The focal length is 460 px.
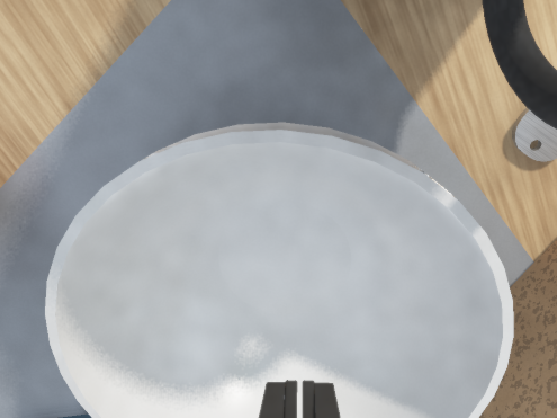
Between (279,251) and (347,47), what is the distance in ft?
0.264

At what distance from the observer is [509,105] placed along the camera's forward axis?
160 mm

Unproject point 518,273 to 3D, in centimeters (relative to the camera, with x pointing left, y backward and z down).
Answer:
(-10.0, -18.7, 2.7)

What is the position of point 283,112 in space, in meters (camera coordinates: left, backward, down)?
(-0.002, -0.166, -0.034)

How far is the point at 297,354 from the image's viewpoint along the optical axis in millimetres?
198

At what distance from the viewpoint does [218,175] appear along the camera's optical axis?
16.3 cm

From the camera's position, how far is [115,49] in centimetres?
16.0

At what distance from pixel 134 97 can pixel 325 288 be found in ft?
0.345

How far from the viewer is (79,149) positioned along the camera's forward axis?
0.176 m

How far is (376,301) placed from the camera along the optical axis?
18.7 cm

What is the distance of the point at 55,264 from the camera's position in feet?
0.419

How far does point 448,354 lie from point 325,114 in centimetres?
9.6

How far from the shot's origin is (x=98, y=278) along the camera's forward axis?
155 mm

